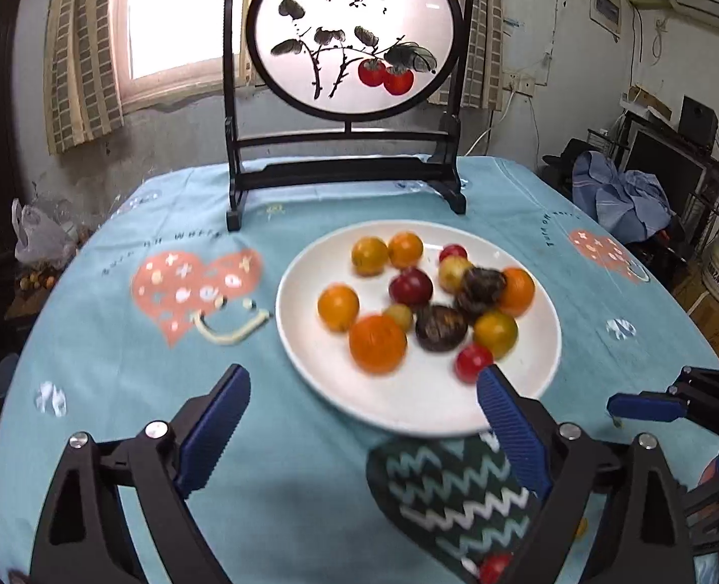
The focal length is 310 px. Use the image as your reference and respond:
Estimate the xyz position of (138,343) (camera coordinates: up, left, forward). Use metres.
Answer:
(-0.050, 0.206, 0.233)

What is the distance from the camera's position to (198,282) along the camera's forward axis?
298 millimetres

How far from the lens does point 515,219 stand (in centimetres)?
44.3

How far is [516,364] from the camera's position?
0.787ft

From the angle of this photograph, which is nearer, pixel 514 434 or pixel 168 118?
pixel 514 434

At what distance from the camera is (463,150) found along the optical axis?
1.062 meters

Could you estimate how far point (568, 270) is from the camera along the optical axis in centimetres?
34.5

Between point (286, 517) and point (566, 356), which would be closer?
point (286, 517)

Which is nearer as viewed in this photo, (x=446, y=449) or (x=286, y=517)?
(x=286, y=517)

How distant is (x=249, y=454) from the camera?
183 mm

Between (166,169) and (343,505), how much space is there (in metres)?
1.160

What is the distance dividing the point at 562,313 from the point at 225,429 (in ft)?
1.118

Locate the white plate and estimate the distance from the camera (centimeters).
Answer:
[413,405], 21.4 centimeters

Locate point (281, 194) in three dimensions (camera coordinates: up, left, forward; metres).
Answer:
(0.155, 0.125, 0.469)

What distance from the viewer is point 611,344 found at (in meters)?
0.252

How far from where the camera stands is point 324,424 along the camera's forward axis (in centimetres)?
20.5

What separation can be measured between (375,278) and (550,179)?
49.82 inches

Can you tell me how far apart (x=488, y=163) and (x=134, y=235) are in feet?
2.362
